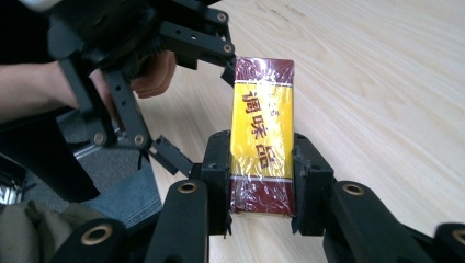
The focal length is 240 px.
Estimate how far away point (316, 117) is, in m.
0.252
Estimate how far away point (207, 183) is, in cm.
7.5
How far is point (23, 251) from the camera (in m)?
0.234
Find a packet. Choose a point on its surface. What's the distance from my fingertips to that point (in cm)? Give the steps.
Where the fingertips would meet: at (251, 145), depth ≈ 11.2 cm
Packet: at (262, 128), depth ≈ 9.3 cm
Forward = object depth − fingertip depth = 9.3 − 11.2 = -1.9 cm
Right of the fingertips ≈ 0.3 cm
Down from the fingertips ≈ -0.8 cm
Total distance = √(forward² + right² + down²) = √((-1.9)² + 0.3² + (-0.8)²) = 2.1 cm
